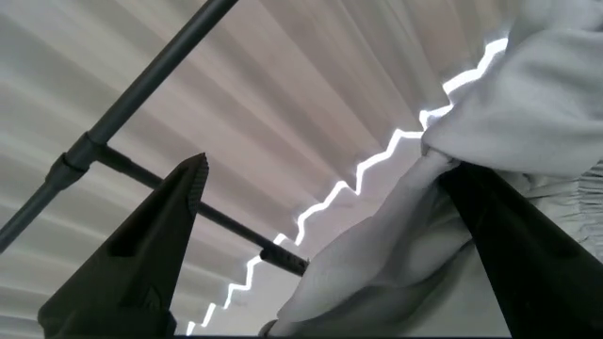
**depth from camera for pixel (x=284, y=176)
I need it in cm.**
135.0

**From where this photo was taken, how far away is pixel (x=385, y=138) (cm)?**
145.7

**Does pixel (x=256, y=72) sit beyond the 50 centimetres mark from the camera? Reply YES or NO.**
YES

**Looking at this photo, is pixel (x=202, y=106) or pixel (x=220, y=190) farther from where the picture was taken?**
pixel (x=220, y=190)

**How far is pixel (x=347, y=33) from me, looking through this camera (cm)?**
110.6

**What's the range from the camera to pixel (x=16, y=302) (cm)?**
115.7

